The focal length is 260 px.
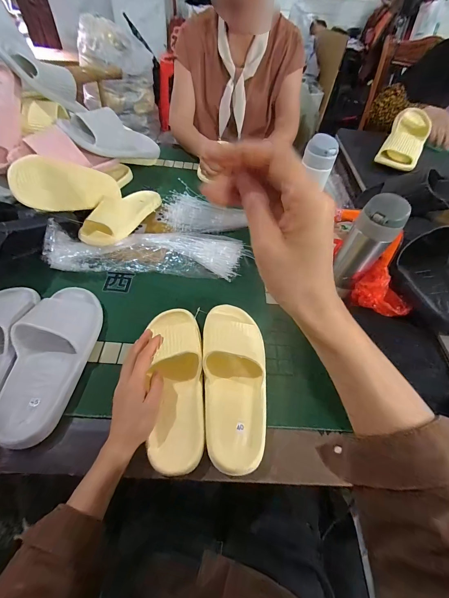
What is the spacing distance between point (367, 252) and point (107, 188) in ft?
2.03

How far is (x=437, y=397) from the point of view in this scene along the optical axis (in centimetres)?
39.7

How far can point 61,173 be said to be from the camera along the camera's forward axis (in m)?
0.57

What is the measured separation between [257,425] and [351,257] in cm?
32.7

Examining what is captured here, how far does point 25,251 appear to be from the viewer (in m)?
0.54

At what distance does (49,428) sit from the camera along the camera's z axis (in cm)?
37.0

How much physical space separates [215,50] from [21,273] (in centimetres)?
91.0

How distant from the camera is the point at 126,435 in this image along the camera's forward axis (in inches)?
13.09

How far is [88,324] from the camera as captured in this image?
45.5 cm

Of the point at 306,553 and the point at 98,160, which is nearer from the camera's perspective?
the point at 306,553

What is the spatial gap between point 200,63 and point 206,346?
978 millimetres

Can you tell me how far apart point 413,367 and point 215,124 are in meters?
1.01

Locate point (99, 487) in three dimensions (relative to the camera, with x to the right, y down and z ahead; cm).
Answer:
(-14.7, 22.3, 31.1)

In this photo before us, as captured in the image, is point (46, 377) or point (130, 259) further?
point (130, 259)

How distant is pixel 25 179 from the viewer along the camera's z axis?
504 mm

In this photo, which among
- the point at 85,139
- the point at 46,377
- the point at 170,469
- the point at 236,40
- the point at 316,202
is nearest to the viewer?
the point at 316,202

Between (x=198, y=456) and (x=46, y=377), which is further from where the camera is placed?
(x=46, y=377)

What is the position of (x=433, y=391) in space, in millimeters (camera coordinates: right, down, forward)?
(320, 141, 403)

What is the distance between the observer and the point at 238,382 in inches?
16.62

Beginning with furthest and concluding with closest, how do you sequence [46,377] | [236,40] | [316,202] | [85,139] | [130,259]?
[236,40]
[85,139]
[130,259]
[46,377]
[316,202]

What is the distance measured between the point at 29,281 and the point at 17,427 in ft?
1.01

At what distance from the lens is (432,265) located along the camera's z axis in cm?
47.4

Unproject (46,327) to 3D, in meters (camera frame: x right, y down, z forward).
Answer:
(-0.287, 0.046, 0.426)
